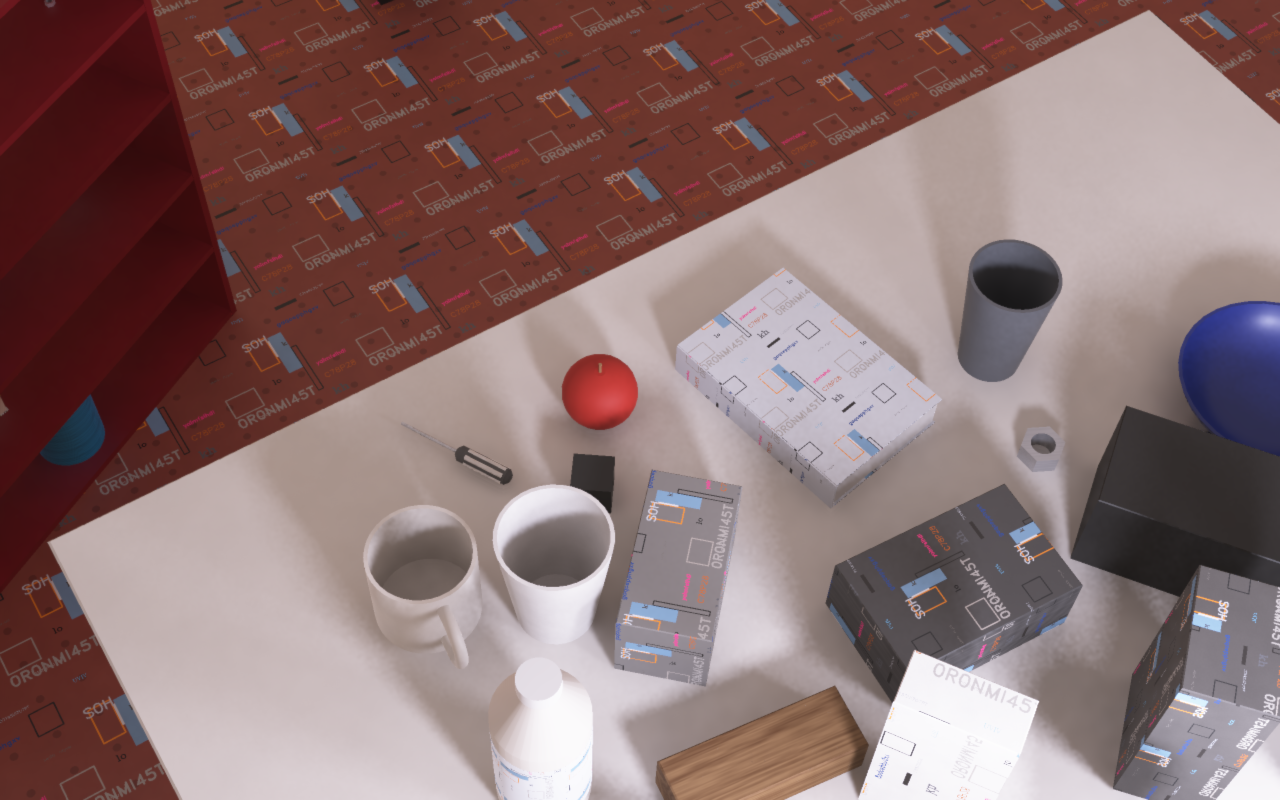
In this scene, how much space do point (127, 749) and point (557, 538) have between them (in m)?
0.918

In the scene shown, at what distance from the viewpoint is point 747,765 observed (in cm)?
119.0

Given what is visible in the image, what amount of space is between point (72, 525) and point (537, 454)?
3.232 ft

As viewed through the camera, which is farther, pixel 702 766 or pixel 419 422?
pixel 419 422

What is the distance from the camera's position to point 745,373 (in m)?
1.387

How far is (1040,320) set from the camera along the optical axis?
1.357m

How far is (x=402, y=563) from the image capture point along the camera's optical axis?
51.54 inches

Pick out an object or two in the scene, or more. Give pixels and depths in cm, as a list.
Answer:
- block (594, 477): 132.9 cm
- book (807, 386): 138.1 cm

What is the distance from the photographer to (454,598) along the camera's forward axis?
1.223m

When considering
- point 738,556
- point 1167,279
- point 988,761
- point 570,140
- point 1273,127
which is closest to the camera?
point 988,761

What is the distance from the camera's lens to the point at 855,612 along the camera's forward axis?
4.126 feet

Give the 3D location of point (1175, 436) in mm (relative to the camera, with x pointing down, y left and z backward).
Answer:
(28, -409, -1297)

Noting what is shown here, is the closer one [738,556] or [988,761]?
[988,761]

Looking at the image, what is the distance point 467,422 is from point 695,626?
295 millimetres

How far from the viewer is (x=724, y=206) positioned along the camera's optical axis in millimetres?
2455

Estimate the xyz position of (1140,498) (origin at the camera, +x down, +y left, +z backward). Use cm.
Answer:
(7.3, -37.3, -126.5)

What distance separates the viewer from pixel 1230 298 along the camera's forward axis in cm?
148.9

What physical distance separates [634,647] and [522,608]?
8.6 cm
